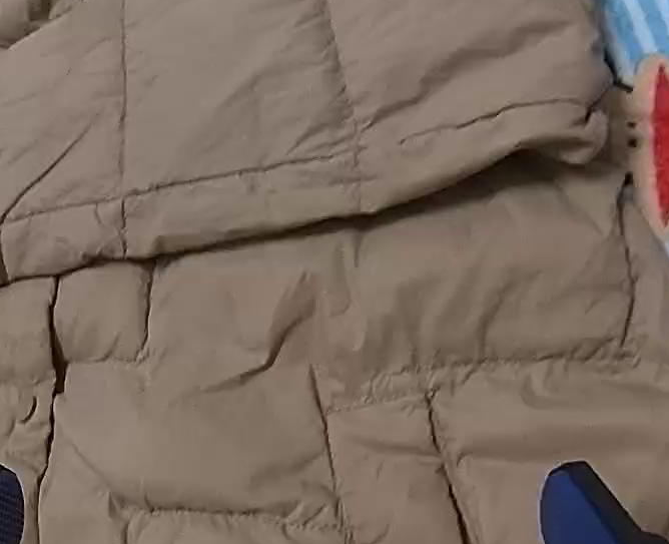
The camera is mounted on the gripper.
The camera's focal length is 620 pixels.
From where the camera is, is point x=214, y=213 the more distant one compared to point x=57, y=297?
nope
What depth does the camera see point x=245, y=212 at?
In camera coordinates, point x=245, y=212 has a depth of 22.0 cm.
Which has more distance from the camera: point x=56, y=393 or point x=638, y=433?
Of the two, point x=638, y=433 and point x=56, y=393, the farther is point x=56, y=393.
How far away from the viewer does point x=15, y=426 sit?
Point x=15, y=426 has a depth from the camera of 26.4 cm.
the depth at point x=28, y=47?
Along the camera's viewing axis, point x=28, y=47 is 29.6 cm out.
